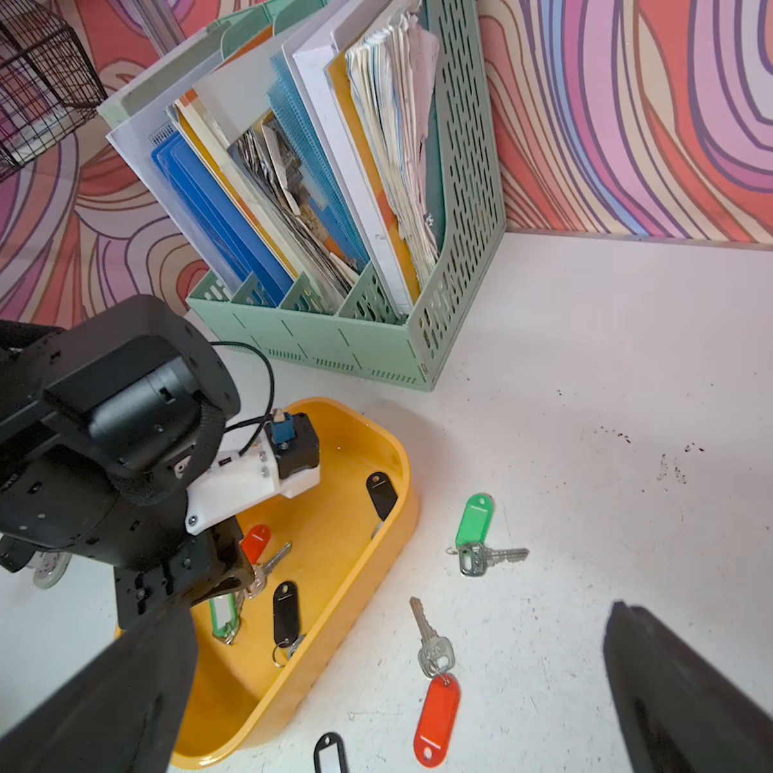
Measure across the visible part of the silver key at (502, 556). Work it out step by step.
Physical size ≈ 5.4 cm
Endpoints: (458, 560), (528, 555)
Apparent size = sqrt((528 - 458)^2 + (560 - 555)^2) = 70 px
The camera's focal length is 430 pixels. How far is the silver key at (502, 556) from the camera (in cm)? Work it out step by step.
Depth = focal length * physical size / apparent size = 430 * 5.4 / 70 = 33.2 cm
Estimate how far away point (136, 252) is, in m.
0.682
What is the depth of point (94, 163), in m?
0.615
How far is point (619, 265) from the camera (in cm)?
47.0
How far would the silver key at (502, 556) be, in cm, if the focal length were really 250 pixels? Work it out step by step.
Depth = focal length * physical size / apparent size = 250 * 5.4 / 70 = 19.3 cm
